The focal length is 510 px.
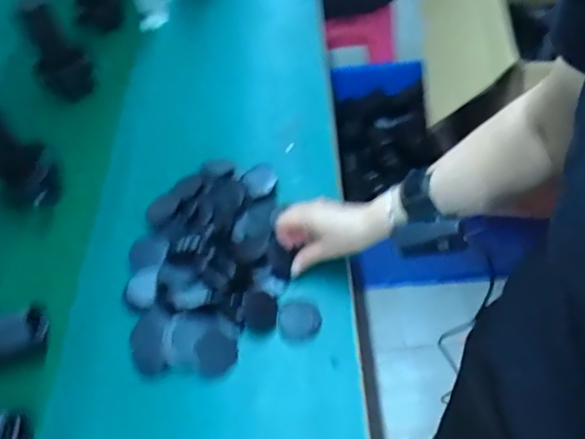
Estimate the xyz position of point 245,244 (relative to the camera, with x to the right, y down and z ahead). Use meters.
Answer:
(-0.059, 0.032, 0.632)

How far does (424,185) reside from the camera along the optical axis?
514 mm

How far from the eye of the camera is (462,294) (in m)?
1.435

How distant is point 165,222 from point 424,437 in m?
0.851

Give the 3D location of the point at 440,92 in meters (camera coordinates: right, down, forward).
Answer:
(0.357, -0.304, 1.224)

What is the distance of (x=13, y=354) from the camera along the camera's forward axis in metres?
0.586

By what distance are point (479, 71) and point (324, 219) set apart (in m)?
0.884

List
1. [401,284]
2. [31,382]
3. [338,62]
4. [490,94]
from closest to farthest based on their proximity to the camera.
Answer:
1. [31,382]
2. [490,94]
3. [401,284]
4. [338,62]

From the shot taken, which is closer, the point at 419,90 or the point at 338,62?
the point at 419,90

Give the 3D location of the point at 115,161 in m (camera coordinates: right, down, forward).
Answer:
(-0.428, -0.140, 1.223)

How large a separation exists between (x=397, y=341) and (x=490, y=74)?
0.732 meters

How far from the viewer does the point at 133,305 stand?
611 millimetres

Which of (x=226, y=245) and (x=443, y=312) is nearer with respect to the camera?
(x=226, y=245)

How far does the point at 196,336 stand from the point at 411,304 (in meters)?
0.980

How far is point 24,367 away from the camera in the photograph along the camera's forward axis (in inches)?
22.97

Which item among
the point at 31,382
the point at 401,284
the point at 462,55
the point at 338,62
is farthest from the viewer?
the point at 338,62

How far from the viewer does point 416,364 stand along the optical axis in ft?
4.308

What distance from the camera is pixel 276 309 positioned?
59.7cm

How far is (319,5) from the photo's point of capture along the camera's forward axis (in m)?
1.494

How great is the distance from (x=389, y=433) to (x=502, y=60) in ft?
3.115

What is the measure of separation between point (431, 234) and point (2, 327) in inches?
19.36

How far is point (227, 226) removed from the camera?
2.153 ft

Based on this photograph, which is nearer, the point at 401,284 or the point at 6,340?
the point at 6,340
